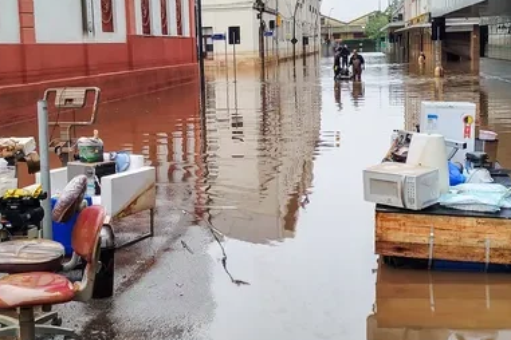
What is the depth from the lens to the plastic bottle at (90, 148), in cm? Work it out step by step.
Edges: (94, 130), (94, 163)
Physical size across the view ≈ 30.4 cm
Size in pixels = 163 − 130 = 33 px
Focal length ≈ 750 px
Depth = focal length × physical size ÷ size in pixels = 750 × 30.4 ÷ 33 = 690.9 cm
